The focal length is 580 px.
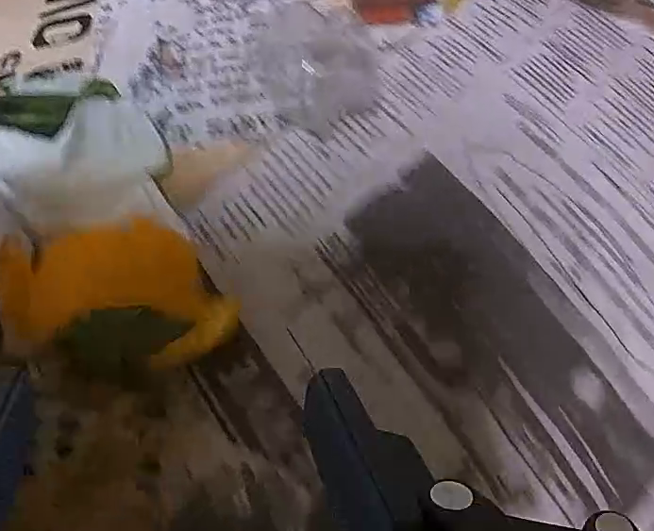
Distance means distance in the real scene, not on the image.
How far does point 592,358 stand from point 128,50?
0.899 feet

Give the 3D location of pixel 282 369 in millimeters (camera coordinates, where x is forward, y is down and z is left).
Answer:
(212, 38, 15)

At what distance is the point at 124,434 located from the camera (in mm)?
202

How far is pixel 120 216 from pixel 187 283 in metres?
0.041

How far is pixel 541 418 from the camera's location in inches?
7.84

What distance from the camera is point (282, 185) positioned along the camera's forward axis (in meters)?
0.247

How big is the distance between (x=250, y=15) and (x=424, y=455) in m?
0.237

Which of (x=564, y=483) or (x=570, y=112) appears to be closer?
(x=564, y=483)

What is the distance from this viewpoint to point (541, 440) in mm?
196

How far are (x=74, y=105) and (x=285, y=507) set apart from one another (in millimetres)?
181

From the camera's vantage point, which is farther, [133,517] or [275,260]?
[275,260]

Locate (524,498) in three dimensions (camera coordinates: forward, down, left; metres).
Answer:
(0.187, 0.080, -0.074)

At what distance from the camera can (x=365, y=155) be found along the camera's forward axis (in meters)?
0.251

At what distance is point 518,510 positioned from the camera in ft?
0.608

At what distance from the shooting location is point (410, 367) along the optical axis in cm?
21.0

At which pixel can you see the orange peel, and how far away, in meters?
(111, 276), 0.191 meters

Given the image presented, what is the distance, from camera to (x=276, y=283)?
0.227 metres
